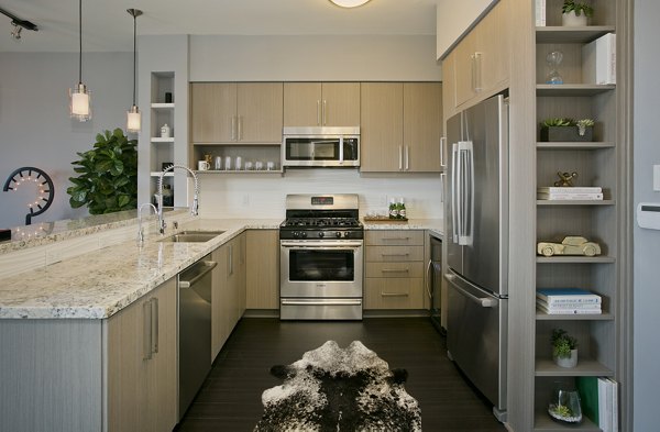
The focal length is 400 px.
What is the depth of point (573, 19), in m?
2.01
